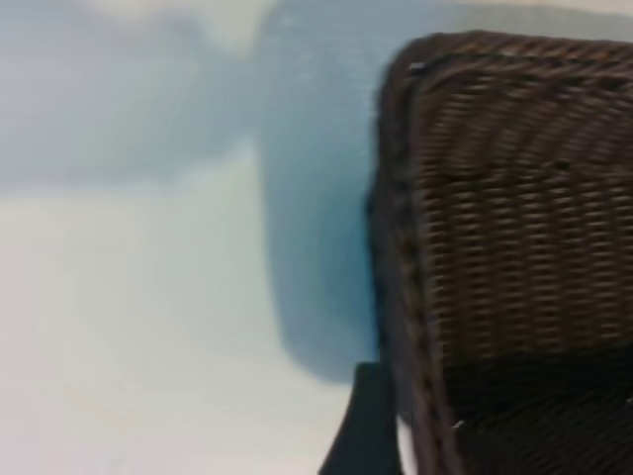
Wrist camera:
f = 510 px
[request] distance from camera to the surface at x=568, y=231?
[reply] ~31.5 centimeters
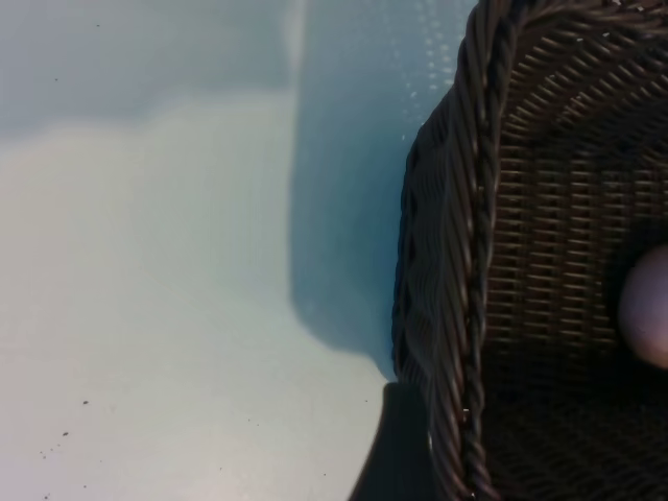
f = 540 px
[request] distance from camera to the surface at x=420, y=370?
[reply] ~24.2 centimeters
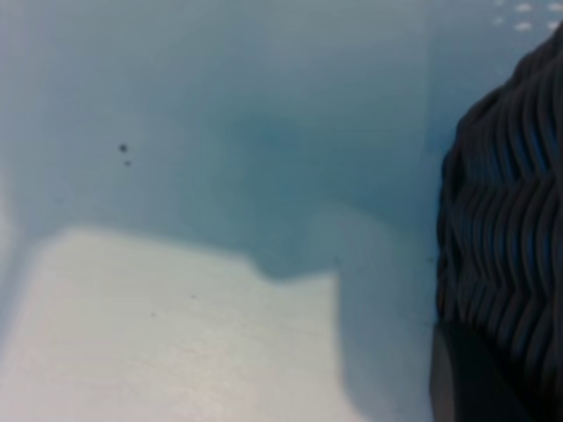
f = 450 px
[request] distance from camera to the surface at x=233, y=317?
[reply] ~13.4 centimeters
